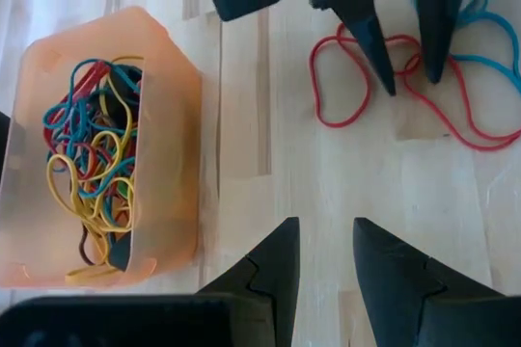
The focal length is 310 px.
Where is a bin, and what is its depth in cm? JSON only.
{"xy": [179, 116], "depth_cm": 23.1}
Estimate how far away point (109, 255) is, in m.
0.199
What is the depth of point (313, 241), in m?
0.208
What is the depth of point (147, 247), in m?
0.184
